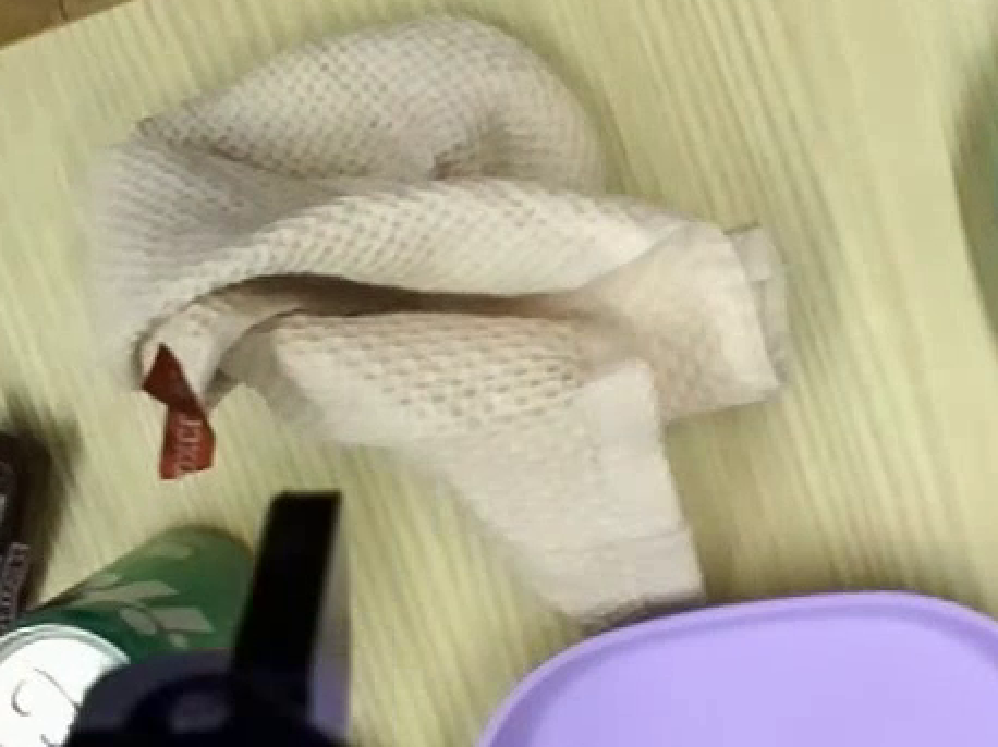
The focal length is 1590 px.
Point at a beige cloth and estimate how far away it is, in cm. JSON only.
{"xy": [465, 234], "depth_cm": 38.8}
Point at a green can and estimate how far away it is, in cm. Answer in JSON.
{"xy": [136, 608], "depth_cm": 40.8}
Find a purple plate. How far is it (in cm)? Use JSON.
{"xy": [811, 745], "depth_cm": 47.1}
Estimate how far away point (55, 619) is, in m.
0.392
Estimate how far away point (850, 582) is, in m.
0.465
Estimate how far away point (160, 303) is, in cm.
39.1
